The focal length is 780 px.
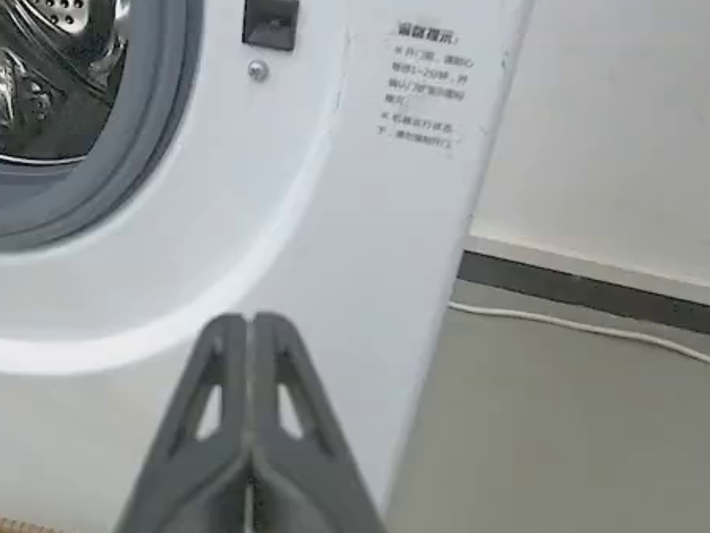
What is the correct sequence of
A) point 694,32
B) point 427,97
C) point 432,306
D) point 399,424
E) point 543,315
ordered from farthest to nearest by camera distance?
1. point 543,315
2. point 694,32
3. point 399,424
4. point 432,306
5. point 427,97

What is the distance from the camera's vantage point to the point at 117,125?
0.358m

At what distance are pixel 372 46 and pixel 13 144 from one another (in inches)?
11.57

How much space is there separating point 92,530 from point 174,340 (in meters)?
0.218

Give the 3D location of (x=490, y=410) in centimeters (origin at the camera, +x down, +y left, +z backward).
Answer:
(14.9, -13.6, -83.0)

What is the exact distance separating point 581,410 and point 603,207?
0.227 meters

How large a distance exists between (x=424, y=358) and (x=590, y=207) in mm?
590

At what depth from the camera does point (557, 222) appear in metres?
0.930

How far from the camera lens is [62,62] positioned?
0.440 m

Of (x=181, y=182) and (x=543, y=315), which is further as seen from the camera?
(x=543, y=315)

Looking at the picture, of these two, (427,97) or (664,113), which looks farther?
(664,113)

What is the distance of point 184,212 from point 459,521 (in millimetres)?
456

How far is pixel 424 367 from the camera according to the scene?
38.3 cm

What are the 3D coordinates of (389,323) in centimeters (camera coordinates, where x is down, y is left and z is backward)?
(2.6, -1.4, -36.8)

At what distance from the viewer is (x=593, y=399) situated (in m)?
0.865

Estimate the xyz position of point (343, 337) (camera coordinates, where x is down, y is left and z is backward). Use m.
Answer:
(0.034, 0.007, -0.379)

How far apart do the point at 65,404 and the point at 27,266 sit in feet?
0.303

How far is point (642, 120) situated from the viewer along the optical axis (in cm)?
84.6

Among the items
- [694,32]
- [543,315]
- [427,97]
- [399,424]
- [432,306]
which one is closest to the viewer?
[427,97]

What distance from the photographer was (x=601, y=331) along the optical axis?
0.945m

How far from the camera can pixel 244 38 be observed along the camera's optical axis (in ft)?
1.062

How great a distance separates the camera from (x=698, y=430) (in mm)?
849
